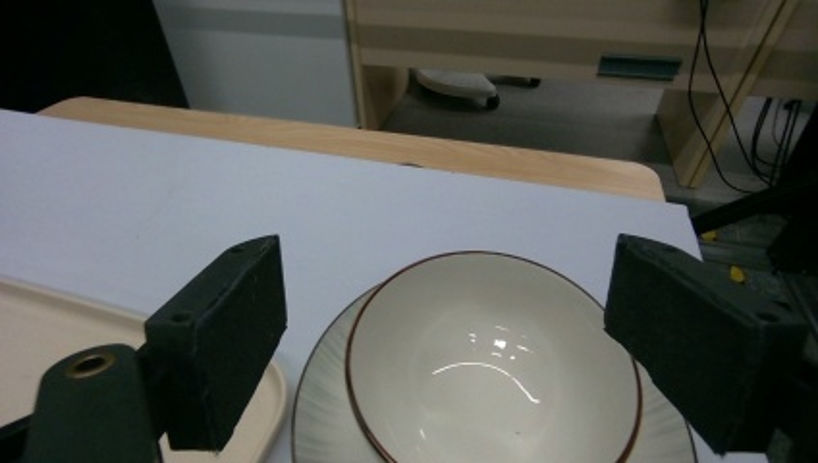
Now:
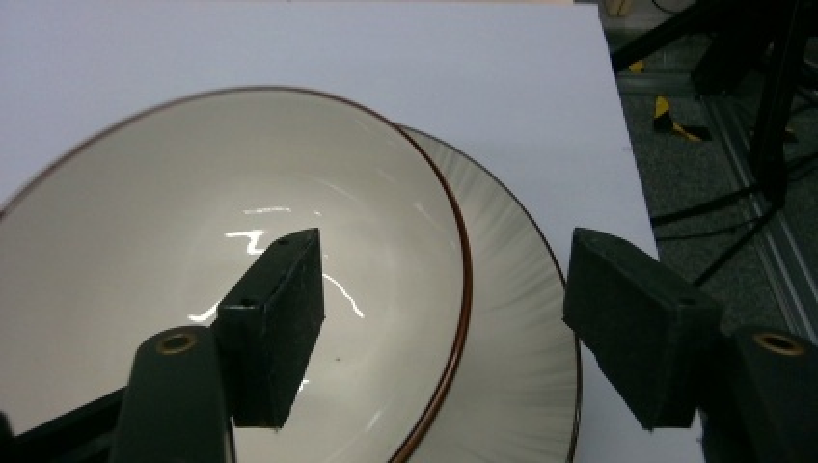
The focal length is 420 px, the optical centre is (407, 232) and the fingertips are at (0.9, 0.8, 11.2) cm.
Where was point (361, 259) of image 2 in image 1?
[533, 359]
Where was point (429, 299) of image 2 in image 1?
[592, 395]
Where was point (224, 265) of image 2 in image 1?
[442, 350]
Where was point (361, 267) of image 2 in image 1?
[532, 364]
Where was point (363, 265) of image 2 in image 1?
[533, 362]
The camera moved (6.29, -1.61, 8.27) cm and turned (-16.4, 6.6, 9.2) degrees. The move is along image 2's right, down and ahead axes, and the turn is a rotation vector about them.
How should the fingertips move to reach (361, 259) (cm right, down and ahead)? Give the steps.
Match in image 1: (533, 359)
Lens distortion: small
With the camera's turn undone = (533, 359) rotated by (16.4, -6.6, -9.2) degrees = (486, 217)
Disparity in x = 486 - 361 = 125 px
Pixels from centre = 486 - 407 = 79 px
Depth = (focal length * move right - pixels from centre * move ahead) / disparity = (420 * 6.29 - 79 * 8.27) / 125 = (2641.8 - 653.33) / 125 = 1988.47 / 125 = 15.9 cm
Right of the camera = (x - centre x) * depth / focal length = (361 - 407) * 15.9 / 420 = -1.7 cm
Down from the camera = (y - centre y) * depth / focal length = (259 - 232) * 15.9 / 420 = 1.0 cm
From the fingertips = (right, down, depth) - fingertips = (-1.7, 1.0, 15.9) - (0.9, 0.8, 11.2) = (-2.6, 0.2, 4.7) cm
Between the fingers? no
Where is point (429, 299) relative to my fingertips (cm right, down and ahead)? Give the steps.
Match in image 1: (592, 395)
Lens distortion: small
With the camera's turn undone = (592, 395) rotated by (16.4, -6.6, -9.2) degrees = (540, 239)
Disparity in x = 540 - 429 = 111 px
Pixels from centre = 540 - 407 = 133 px
Depth = (focal length * move right - pixels from centre * move ahead) / disparity = (420 * 6.29 - 133 * 8.27) / 111 = (2641.8 - 1099.91) / 111 = 1541.89 / 111 = 13.9 cm
Right of the camera = (x - centre x) * depth / focal length = (429 - 407) * 13.9 / 420 = 0.7 cm
Down from the camera = (y - centre y) * depth / focal length = (299 - 232) * 13.9 / 420 = 2.2 cm
From the fingertips = (right, down, depth) - fingertips = (0.7, 2.2, 13.9) - (0.9, 0.8, 11.2) = (-0.2, 1.4, 2.7) cm
Between the fingers? no
